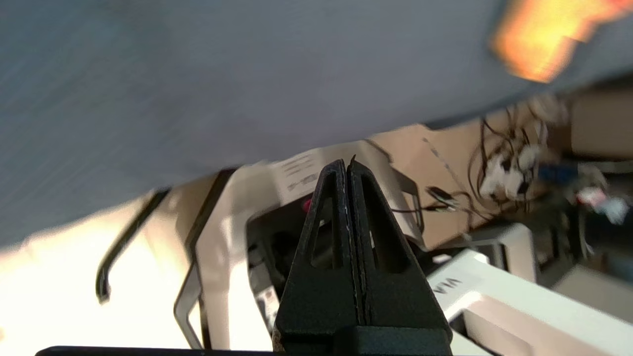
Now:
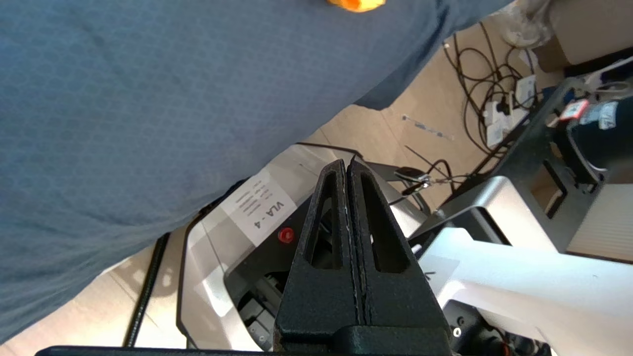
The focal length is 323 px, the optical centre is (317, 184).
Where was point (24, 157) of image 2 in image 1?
[253, 80]
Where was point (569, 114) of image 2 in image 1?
[588, 200]
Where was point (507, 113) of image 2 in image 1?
[507, 171]
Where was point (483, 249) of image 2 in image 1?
[503, 275]
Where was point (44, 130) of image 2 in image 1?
[275, 64]
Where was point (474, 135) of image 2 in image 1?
[473, 178]
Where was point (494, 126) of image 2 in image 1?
[492, 177]
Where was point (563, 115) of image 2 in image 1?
[582, 199]
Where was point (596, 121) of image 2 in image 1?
[607, 215]
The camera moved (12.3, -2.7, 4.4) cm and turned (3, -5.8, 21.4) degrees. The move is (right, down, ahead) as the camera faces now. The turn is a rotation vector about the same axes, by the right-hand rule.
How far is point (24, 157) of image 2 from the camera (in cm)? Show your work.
Match in image 1: (253, 80)
Lens distortion: small
Corrected for the turn = (253, 80) rotated by (-3, 5.8, -21.4) degrees = (257, 123)
Parallax in x = 257 - 24 = 233 px
Pixels from centre = 257 - 317 = -60 px
Depth = (focal length * move right - pixels from centre * move ahead) / parallax = (323 * 12.3 - (-60) * 4.4) / 233 = (3972.9 - (-264)) / 233 = 4236.9 / 233 = 18.2 cm
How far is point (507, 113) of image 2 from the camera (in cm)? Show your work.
Match in image 1: (507, 171)
Lens distortion: small
Corrected for the turn = (507, 171) rotated by (-3, 5.8, -21.4) degrees = (535, 108)
Parallax in x = 535 - 507 = 28 px
Pixels from centre = 535 - 317 = 218 px
Depth = (focal length * move right - pixels from centre * move ahead) / parallax = (323 * 12.3 - 218 * 4.4) / 28 = (3972.9 - 959.2) / 28 = 3013.7 / 28 = 107.6 cm
